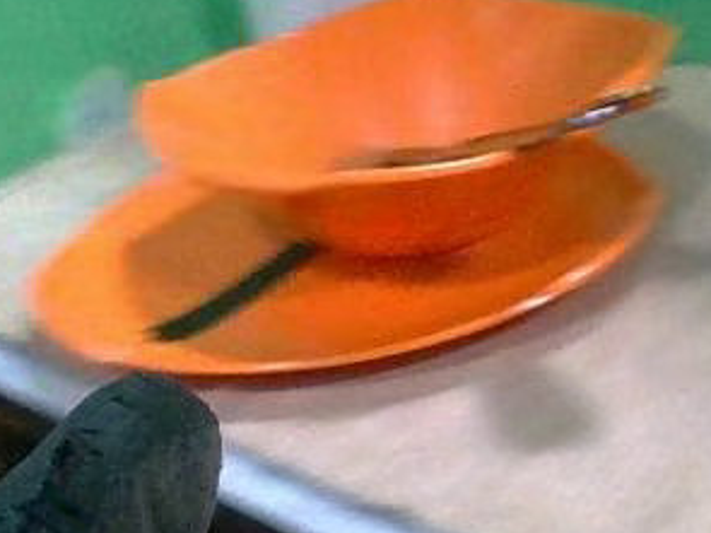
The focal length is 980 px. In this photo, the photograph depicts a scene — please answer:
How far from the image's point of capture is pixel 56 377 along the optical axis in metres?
0.36

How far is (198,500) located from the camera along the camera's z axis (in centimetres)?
9.4

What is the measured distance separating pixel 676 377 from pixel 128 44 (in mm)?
365

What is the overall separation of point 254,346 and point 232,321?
2.2 centimetres

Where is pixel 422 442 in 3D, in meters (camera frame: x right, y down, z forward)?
(0.020, 0.051, 0.279)

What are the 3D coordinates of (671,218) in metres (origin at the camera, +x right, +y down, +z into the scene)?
(0.120, -0.018, 0.361)

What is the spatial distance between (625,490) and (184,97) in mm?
232

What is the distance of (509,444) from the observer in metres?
0.27

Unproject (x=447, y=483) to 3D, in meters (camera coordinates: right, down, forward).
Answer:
(0.025, 0.059, 0.262)

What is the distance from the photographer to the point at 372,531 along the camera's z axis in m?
0.25

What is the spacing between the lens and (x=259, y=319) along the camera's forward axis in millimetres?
346

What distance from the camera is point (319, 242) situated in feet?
1.20

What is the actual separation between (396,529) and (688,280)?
141 mm

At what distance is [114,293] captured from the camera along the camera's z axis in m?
0.37

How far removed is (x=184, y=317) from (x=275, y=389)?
2.26 inches

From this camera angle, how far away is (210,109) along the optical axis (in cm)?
39.2

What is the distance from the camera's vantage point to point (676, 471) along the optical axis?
9.75 inches

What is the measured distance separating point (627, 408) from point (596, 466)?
2.6cm
